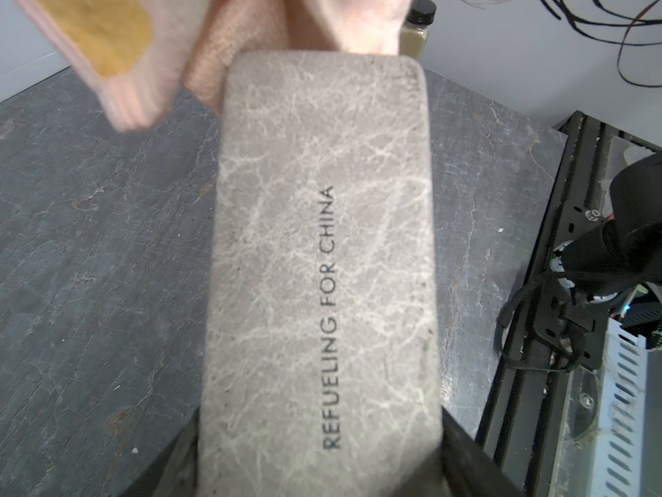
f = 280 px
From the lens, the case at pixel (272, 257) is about 7.8 cm away.
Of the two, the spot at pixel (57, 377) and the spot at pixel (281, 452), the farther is the spot at pixel (57, 377).
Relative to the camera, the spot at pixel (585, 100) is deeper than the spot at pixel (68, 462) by 26.0 cm.
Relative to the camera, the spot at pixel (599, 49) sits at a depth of 42.8 cm.
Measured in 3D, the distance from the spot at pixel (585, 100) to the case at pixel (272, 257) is 63.7 cm.
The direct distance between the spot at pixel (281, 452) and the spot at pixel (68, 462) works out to 27.5 cm.
